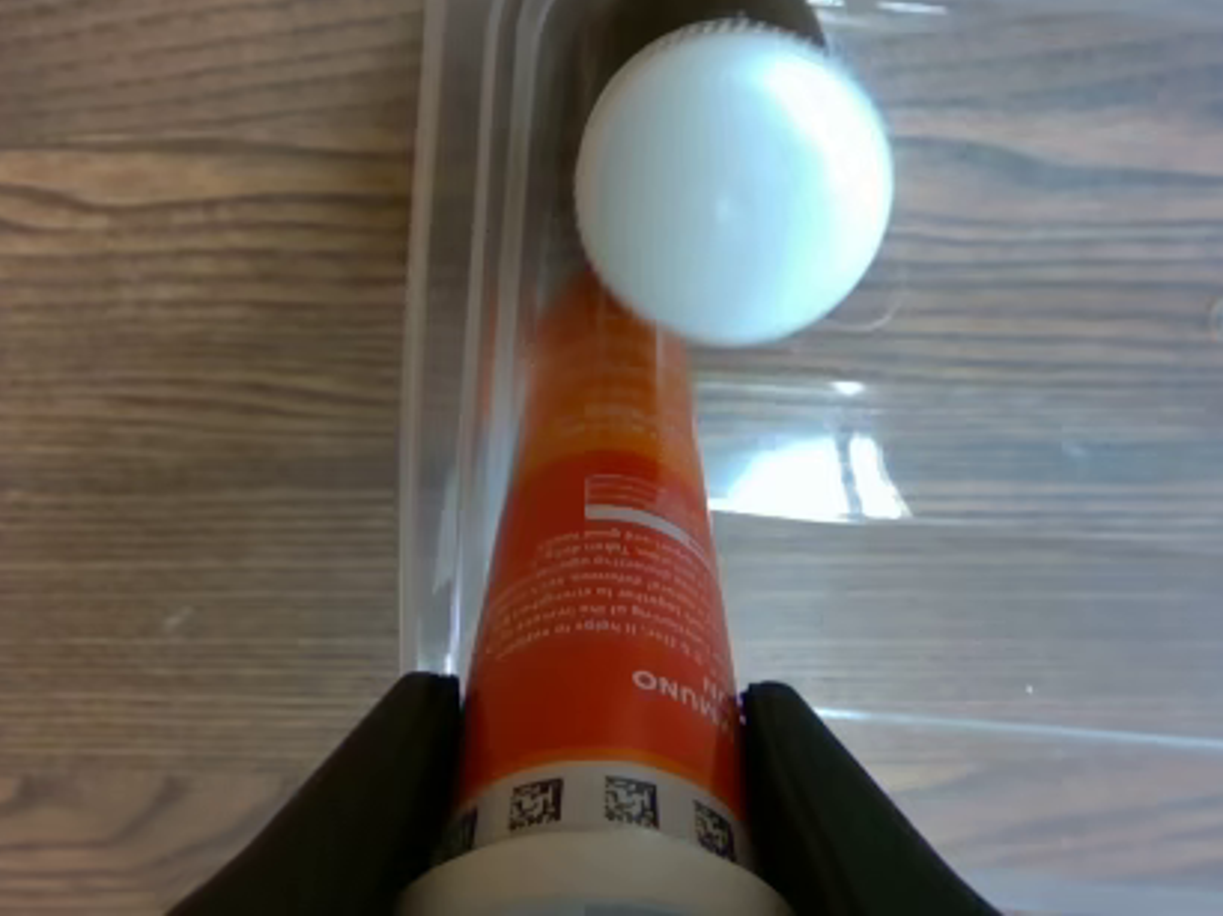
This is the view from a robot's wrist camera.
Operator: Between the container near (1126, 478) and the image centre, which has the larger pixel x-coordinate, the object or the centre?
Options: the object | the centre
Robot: the object
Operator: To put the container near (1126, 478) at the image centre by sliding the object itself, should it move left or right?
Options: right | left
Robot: left
